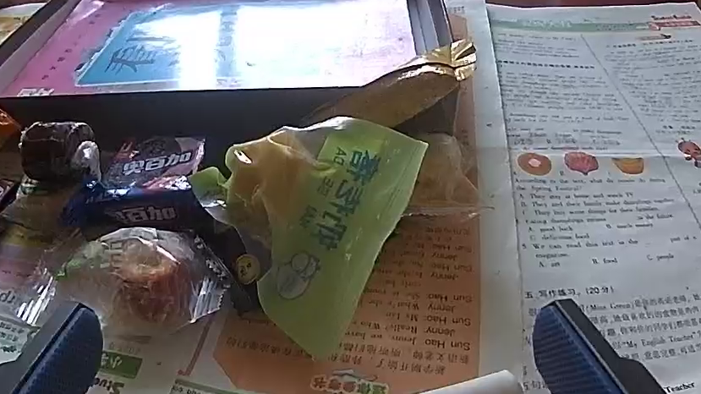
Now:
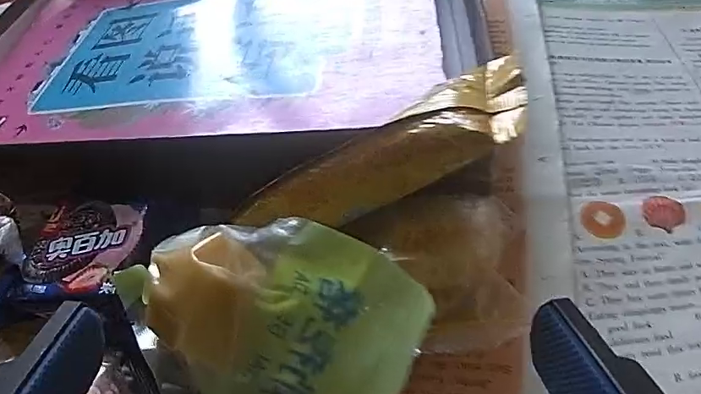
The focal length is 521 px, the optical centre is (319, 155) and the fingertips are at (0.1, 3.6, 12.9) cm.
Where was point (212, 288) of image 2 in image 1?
[282, 159]
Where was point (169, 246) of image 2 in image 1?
[243, 143]
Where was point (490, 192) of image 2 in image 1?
[452, 135]
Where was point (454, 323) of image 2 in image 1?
[431, 201]
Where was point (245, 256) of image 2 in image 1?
[303, 140]
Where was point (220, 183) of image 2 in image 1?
[259, 125]
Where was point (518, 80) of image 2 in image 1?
[471, 50]
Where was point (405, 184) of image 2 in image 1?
[395, 114]
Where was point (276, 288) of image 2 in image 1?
[323, 161]
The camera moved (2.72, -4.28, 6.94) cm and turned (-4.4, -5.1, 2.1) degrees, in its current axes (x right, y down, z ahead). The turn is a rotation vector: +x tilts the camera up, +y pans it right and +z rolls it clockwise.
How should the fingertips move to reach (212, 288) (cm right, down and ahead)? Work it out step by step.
Match in image 1: (282, 159)
Lens distortion: small
Corrected for the turn = (282, 159) rotated by (4.4, 5.1, -2.1) degrees = (328, 119)
Disparity in y = 119 - 288 = -169 px
Pixels from centre = 119 - 155 = -36 px
Depth = (focal length * move down - pixels from centre * move ahead) / disparity = (521 * (-4.28) - (-36) * 6.94) / (-169) = (-2229.88 - (-249.84)) / (-169) = -1980.04 / (-169) = 11.7 cm
Right of the camera = (x - centre x) * depth / focal length = (212 - 319) * 11.7 / 521 = -2.4 cm
Down from the camera = (y - centre y) * depth / focal length = (288 - 155) * 11.7 / 521 = 3.0 cm
Offset = (right, down, depth) - fingertips = (-2.4, 3.0, 11.7) - (0.1, 3.6, 12.9) = (-2.5, -0.6, -1.2) cm
Between the fingers? maybe
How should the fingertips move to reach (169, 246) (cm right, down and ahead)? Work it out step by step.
Match in image 1: (243, 143)
Lens distortion: small
Corrected for the turn = (243, 143) rotated by (4.4, 5.1, -2.1) degrees = (289, 105)
Disparity in y = 105 - 246 = -141 px
Pixels from centre = 105 - 155 = -50 px
Depth = (focal length * move down - pixels from centre * move ahead) / disparity = (521 * (-4.28) - (-50) * 6.94) / (-141) = (-2229.88 - (-347)) / (-141) = -1882.88 / (-141) = 13.4 cm
Right of the camera ≈ -4.0 cm
Down from the camera ≈ 2.4 cm
Offset = (right, down, depth) - fingertips = (-4.0, 2.4, 13.4) - (0.1, 3.6, 12.9) = (-4.1, -1.2, 0.5) cm
Between the fingers? maybe
